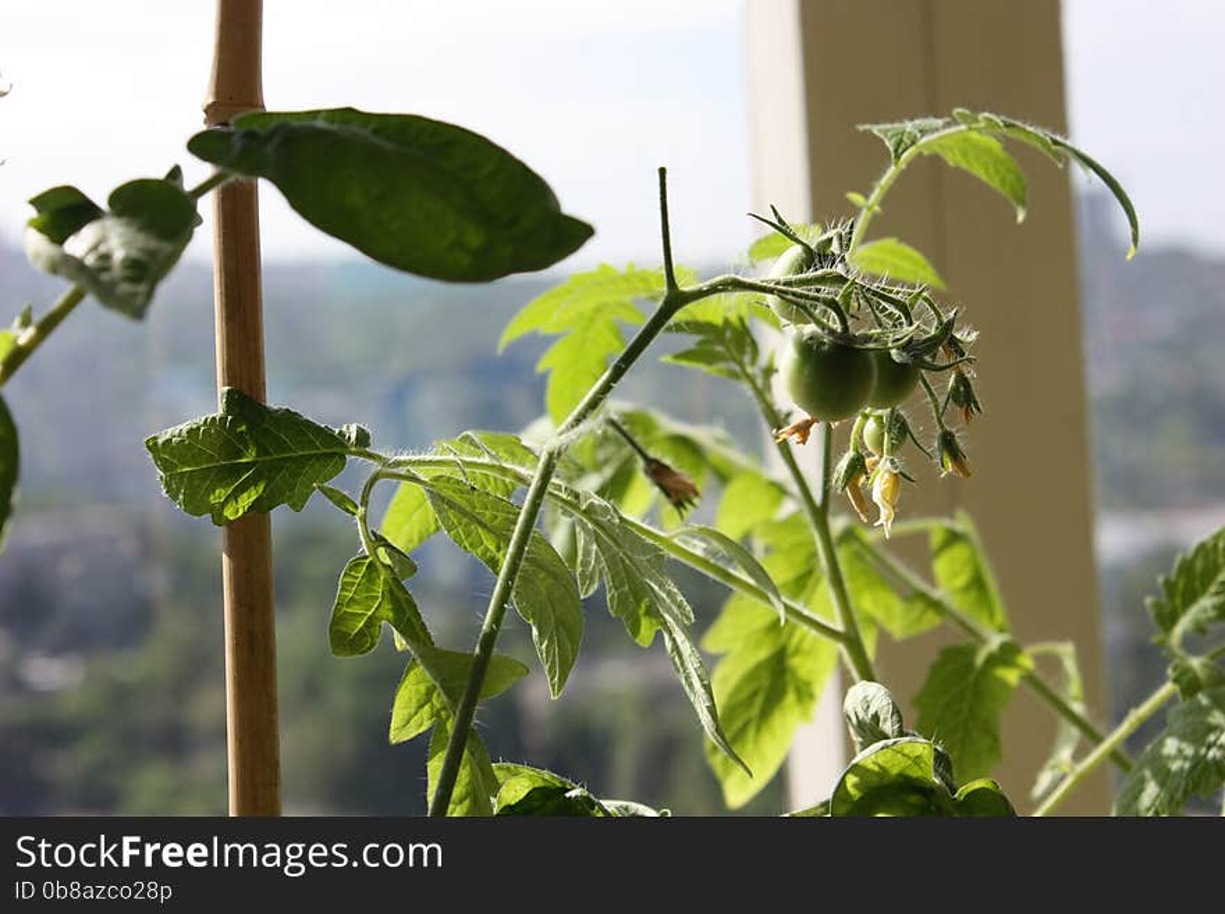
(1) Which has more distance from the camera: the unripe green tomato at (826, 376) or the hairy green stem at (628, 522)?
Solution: the hairy green stem
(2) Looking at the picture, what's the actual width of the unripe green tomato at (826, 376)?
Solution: ~2.0 cm
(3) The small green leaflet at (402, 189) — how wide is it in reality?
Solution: ~2.7 cm
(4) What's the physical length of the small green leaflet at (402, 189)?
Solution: ~7.3 cm
